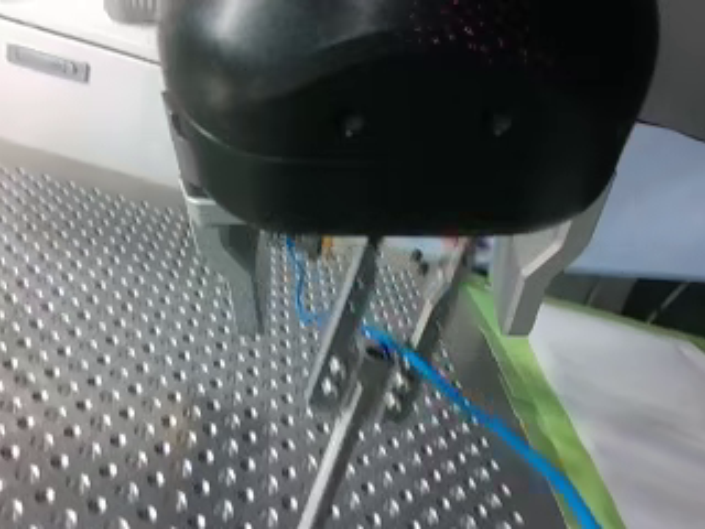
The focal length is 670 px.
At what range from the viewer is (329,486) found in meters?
0.20

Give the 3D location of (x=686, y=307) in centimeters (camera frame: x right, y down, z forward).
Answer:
(53.1, 6.9, 108.4)

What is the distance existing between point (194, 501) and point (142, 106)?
0.86 metres

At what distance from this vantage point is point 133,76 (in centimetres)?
100.9

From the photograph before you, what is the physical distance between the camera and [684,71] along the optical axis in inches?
43.10

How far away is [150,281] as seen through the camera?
1.461ft

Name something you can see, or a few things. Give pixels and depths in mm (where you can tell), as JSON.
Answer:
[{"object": "blue cable", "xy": [476, 413]}, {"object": "thin post", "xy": [344, 364], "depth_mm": 185}]

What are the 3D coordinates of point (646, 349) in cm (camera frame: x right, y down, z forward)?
(28.1, 8.1, 64.8)

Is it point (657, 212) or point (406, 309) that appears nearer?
point (406, 309)

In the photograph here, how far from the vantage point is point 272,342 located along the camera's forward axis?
1.380ft

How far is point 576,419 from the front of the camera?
462 millimetres

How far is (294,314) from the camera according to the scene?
1.533ft

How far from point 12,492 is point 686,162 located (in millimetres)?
987

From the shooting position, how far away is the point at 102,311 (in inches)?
15.55

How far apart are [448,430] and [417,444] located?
0.03 m

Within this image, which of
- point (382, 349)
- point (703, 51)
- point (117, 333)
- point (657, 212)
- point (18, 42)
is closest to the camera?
point (382, 349)

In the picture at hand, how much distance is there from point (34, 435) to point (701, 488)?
0.41 metres

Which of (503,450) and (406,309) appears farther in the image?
(406,309)
